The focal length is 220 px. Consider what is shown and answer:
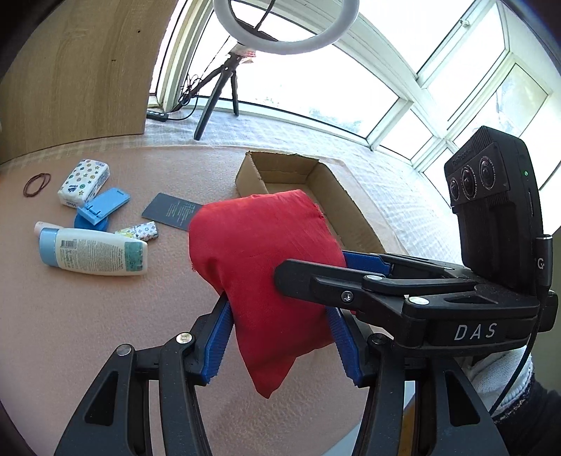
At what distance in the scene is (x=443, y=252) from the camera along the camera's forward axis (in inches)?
27.23

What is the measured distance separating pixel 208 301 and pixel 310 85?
0.70 metres

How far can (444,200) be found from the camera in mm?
1301

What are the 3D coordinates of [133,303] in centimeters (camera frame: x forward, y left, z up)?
(18.0, 15.5, -6.7)

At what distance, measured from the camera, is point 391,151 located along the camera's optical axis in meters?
1.12

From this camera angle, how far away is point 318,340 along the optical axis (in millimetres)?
116

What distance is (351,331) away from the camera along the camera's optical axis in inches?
3.20

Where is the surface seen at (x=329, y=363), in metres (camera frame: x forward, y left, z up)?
(0.241, -0.062, -0.160)

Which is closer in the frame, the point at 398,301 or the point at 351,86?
the point at 398,301

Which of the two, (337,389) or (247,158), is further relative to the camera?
(247,158)

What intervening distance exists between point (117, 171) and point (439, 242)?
3.416 ft

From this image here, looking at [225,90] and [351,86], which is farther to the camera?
[351,86]

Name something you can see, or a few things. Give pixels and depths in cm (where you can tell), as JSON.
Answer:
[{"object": "lotion bottle", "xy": [94, 254]}, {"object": "open cardboard box", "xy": [351, 210], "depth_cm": 36.7}, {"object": "small patterned packet", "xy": [140, 232], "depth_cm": 21.7}, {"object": "ring-light tripod", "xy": [214, 94]}, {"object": "stuffed red cloth bag", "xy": [259, 252], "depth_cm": 10.5}]

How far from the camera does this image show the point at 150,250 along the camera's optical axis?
0.726 ft

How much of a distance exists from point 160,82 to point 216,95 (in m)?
0.17

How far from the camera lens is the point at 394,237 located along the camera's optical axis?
508mm

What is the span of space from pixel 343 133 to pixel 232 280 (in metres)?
0.88

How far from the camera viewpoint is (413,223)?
66.2 centimetres
